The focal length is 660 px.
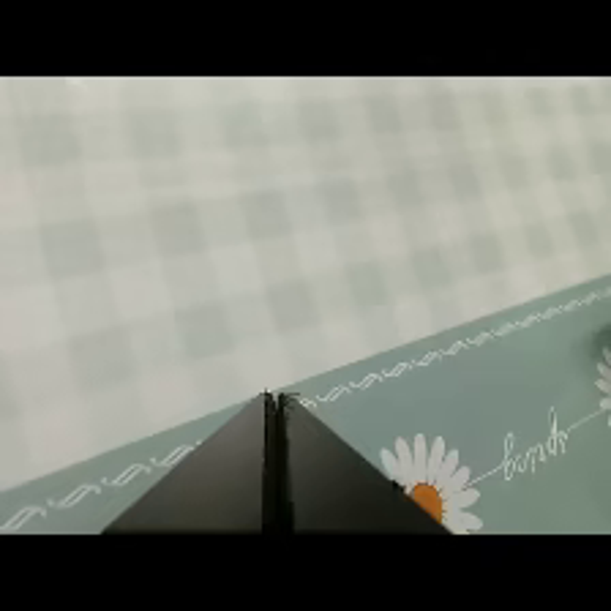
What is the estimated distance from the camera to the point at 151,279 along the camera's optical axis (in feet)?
1.521

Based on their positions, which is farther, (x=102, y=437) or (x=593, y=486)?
(x=593, y=486)

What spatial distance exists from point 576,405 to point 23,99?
1.814 ft

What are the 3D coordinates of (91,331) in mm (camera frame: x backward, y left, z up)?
(-436, 129, -10)

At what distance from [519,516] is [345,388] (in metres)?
0.203

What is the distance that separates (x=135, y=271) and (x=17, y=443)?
0.449 feet

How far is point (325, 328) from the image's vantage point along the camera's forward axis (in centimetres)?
52.4

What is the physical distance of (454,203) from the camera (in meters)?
0.622

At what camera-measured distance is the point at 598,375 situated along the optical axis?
26.10 inches

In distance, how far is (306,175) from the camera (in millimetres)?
547

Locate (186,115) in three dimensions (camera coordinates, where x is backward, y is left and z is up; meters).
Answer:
(-0.505, 0.075, 0.154)

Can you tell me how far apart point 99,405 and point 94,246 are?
0.354 ft

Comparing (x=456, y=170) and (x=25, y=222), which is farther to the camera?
(x=456, y=170)

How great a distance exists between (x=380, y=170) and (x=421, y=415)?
220mm

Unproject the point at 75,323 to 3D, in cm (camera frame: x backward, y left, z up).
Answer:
(-43.2, 13.8, -0.5)

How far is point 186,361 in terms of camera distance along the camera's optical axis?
46.3 centimetres

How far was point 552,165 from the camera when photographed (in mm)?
704

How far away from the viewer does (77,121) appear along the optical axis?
1.512 ft

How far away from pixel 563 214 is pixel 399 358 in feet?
0.932

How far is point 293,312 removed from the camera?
0.513 m

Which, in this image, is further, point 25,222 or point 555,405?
point 555,405
